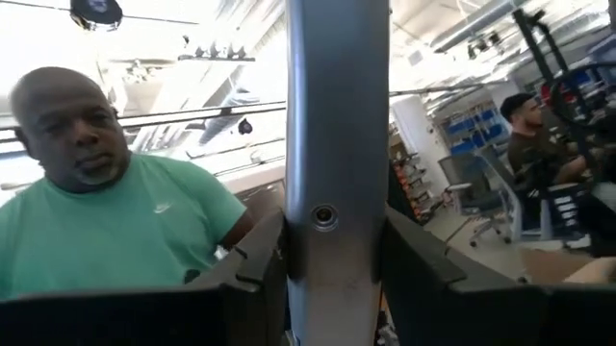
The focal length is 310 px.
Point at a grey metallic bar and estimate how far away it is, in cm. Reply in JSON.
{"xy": [339, 29], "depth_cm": 8.3}
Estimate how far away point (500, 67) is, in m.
5.222
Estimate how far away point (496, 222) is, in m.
3.781
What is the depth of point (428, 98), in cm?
561.5
